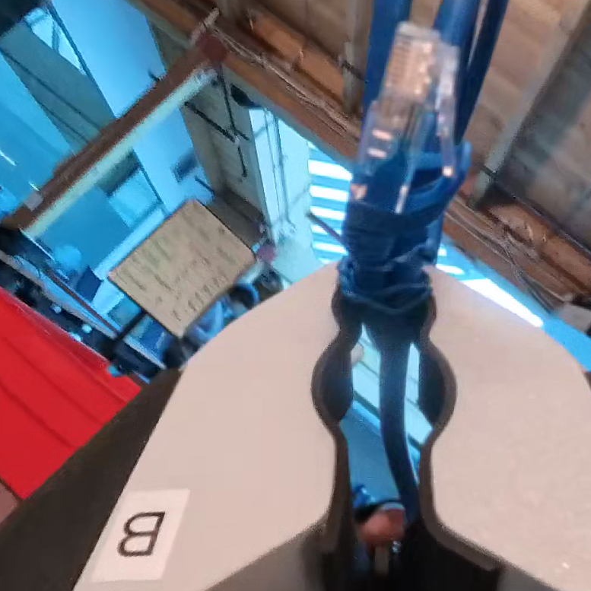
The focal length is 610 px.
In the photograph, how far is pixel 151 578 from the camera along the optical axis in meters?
0.067

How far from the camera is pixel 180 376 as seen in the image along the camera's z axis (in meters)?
0.097

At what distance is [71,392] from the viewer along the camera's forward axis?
0.509 m

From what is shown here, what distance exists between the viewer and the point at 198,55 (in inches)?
205.28

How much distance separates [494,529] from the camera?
0.217ft

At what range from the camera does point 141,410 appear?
91mm

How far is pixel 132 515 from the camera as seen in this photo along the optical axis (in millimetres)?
75

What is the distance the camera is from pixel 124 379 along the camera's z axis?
29.22 inches
